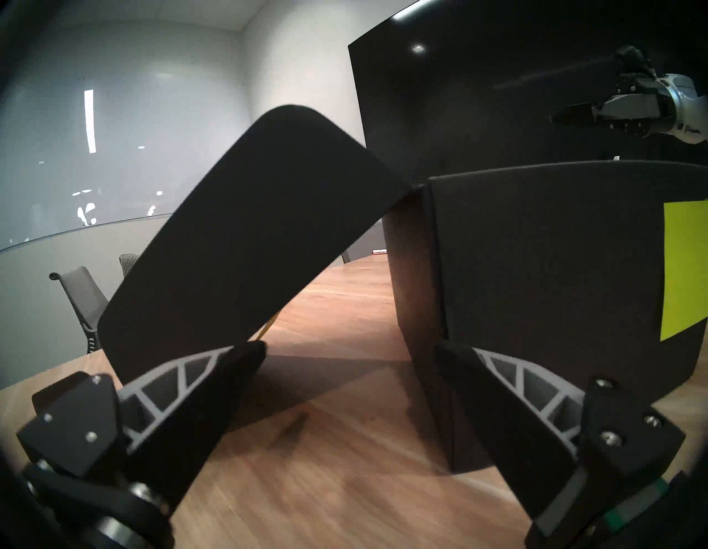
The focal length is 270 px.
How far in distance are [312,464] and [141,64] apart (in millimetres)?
2940

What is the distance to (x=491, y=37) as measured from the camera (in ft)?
2.963

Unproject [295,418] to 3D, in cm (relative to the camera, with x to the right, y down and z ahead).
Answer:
(-4.5, 11.6, 20.5)

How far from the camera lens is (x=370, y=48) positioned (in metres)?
1.274

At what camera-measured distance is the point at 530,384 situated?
0.074 metres

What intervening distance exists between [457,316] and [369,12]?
6.472 ft

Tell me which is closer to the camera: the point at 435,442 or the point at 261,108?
the point at 435,442

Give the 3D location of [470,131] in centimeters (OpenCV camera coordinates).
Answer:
(50.1, -60.0, 108.4)

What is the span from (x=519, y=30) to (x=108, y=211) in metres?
2.630

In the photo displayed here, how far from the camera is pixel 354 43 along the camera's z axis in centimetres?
132.2

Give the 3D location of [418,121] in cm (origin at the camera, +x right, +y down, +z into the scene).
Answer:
(31.3, -71.8, 122.0)

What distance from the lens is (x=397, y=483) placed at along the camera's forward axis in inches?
5.37

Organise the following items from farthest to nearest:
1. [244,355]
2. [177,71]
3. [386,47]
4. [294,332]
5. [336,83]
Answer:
1. [177,71]
2. [336,83]
3. [386,47]
4. [294,332]
5. [244,355]

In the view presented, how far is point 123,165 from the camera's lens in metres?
1.723

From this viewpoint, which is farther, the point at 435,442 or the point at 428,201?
the point at 435,442

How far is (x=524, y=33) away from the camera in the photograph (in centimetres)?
81.5

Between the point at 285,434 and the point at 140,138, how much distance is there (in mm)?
2546

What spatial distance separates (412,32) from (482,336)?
1.547 meters

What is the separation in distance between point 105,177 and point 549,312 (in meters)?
2.540

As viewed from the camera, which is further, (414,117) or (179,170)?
(179,170)

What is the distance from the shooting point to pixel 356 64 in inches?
53.36

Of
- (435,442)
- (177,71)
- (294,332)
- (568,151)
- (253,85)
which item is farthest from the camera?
(253,85)

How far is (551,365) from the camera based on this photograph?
11.6 centimetres
